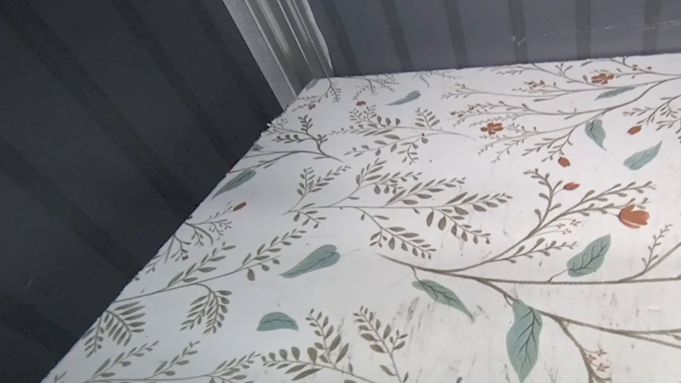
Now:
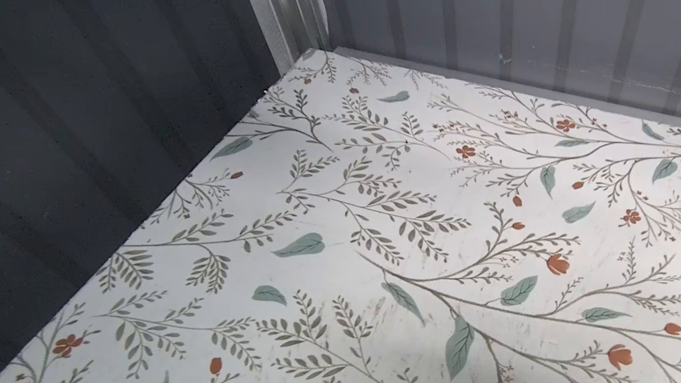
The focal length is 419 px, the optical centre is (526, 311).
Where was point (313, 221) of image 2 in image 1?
[325, 233]
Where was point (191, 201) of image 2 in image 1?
[190, 242]
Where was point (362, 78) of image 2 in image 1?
[368, 90]
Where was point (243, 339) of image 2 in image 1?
[246, 380]
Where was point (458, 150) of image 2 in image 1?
[482, 129]
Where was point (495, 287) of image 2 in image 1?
[557, 258]
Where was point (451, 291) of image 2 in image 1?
[502, 274]
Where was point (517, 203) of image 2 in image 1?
[564, 163]
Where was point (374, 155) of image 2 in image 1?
[388, 154]
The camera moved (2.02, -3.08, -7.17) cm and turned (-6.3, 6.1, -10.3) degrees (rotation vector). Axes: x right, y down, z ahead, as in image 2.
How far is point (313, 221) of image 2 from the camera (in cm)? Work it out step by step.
Match in image 1: (325, 233)
Lens distortion: small
With the camera's turn undone = (325, 233) rotated by (6.3, -6.1, 10.3) degrees = (283, 135)
Parallax in y = 135 - 221 = -86 px
Pixels from centre = 135 - 311 = -176 px
Depth = (focal length * move down - pixels from centre * move ahead) / parallax = (419 * (-3.08) - (-176) * (-7.17)) / (-86) = (-1290.52 - 1261.92) / (-86) = -2552.44 / (-86) = 29.7 cm
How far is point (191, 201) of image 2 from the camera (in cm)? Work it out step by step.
Match in image 1: (190, 242)
Lens distortion: small, but non-square pixels can throw off triangulation
Estimated depth ≈ 29.3 cm
